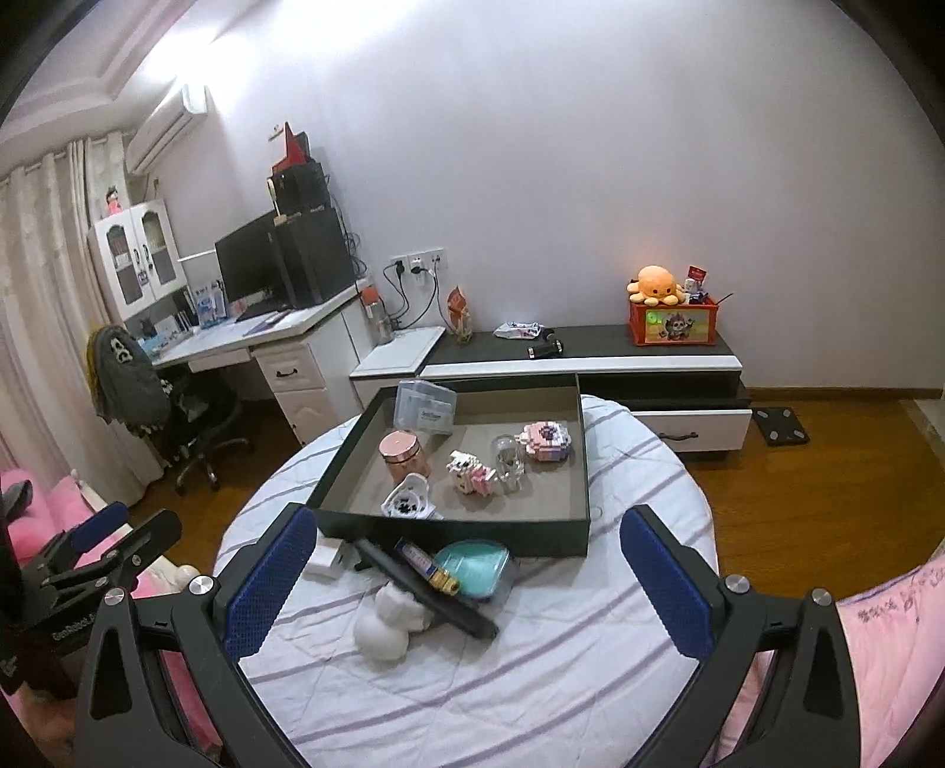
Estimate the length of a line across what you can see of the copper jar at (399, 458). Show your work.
Real size ≈ 4.4 cm
Edges: (385, 464), (421, 450)
Size in the image = √((421 − 385)² + (464 − 450)²) = 39 px
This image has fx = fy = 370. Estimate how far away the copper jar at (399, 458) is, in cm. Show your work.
Distance = focal length × real size / size in the image = 370 × 4.4 / 39 = 41.7 cm
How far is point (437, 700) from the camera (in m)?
0.206
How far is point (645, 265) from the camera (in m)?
1.237
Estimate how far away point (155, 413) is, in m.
1.251
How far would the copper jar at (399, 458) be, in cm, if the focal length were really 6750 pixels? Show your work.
Distance = focal length × real size / size in the image = 6750 × 4.4 / 39 = 761.5 cm
